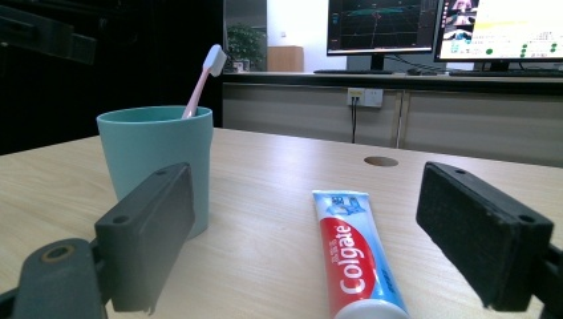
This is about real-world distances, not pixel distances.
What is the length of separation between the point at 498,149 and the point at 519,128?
0.11 metres

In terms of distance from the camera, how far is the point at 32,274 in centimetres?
5.2

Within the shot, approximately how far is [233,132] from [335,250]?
0.48 m

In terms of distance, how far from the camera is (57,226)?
25.6 centimetres

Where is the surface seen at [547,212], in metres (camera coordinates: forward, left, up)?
(0.283, -0.263, -0.052)

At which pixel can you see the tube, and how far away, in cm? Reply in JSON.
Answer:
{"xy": [352, 259], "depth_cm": 16.0}

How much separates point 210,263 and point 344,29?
1.77m

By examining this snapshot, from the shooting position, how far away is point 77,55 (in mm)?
256

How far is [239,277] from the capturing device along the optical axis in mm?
196

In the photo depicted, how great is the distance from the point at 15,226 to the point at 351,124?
1368mm

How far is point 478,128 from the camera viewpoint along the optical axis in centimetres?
125.4

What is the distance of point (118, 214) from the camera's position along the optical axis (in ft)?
0.21

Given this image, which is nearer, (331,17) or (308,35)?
(331,17)

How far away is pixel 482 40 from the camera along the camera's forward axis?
1382mm

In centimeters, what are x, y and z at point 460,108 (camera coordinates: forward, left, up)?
(126.2, -78.8, 22.3)

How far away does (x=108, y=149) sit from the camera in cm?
20.7

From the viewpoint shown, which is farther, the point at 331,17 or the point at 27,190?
the point at 331,17

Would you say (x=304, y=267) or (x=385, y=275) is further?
(x=304, y=267)
